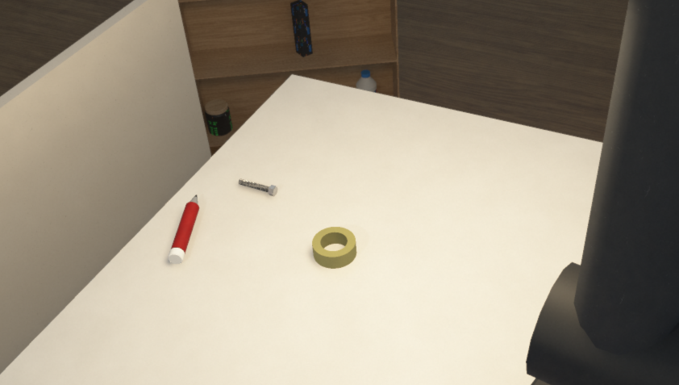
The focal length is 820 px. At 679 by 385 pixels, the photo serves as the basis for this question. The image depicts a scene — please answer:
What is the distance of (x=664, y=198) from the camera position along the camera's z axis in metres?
0.531

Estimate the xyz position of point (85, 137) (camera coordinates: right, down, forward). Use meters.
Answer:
(-0.373, -0.081, 1.208)

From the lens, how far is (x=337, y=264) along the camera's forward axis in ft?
3.127

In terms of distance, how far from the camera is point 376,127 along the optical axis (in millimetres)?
1164

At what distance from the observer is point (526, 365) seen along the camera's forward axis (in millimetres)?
678

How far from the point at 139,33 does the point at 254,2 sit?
1.362 metres

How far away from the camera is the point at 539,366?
667mm

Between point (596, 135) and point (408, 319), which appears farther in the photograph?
point (596, 135)

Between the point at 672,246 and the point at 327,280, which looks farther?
the point at 327,280

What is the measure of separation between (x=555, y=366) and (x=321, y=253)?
1.176ft

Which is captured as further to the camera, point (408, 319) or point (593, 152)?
point (593, 152)

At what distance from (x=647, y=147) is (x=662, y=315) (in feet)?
0.499

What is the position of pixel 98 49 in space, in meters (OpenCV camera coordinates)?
(-0.348, -0.206, 1.187)

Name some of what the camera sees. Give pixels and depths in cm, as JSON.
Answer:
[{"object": "bolt", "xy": [269, 190], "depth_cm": 105.9}, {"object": "marker", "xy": [184, 232], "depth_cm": 99.9}]

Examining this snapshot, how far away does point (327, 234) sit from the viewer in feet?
3.205

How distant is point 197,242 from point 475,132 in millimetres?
411

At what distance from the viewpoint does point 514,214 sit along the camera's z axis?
1007mm

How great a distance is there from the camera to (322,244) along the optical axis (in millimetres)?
979
